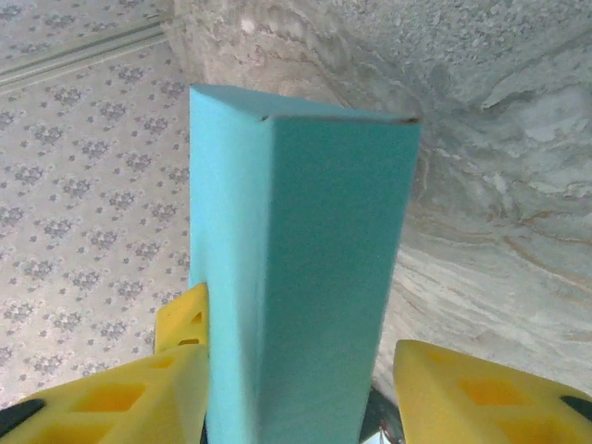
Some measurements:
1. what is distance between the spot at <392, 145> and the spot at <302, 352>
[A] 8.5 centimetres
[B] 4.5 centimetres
B
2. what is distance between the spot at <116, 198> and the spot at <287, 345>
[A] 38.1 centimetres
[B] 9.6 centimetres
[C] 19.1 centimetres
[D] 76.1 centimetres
D
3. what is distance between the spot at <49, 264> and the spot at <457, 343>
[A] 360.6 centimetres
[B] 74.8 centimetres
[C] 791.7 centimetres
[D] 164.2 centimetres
B
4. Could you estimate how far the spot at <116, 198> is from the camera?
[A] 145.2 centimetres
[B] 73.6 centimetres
B
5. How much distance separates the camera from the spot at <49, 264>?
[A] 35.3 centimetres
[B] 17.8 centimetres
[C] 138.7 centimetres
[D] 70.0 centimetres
D
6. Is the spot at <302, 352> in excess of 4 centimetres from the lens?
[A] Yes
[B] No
A
